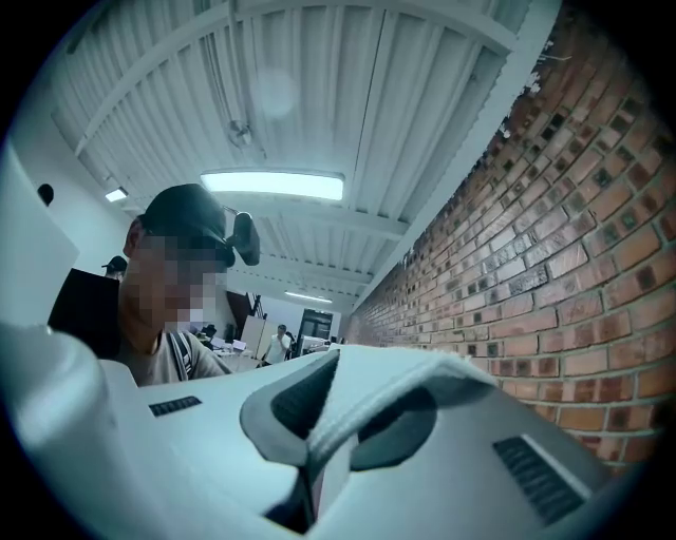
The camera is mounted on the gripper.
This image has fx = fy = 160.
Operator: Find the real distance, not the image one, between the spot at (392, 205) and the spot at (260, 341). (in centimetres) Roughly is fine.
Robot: 619 centimetres.
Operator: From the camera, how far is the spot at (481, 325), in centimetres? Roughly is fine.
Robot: 46 centimetres.
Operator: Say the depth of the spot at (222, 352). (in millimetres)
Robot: 2579 millimetres.
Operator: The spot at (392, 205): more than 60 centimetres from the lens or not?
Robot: Yep.
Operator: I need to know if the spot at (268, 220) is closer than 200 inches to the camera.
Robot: Yep.
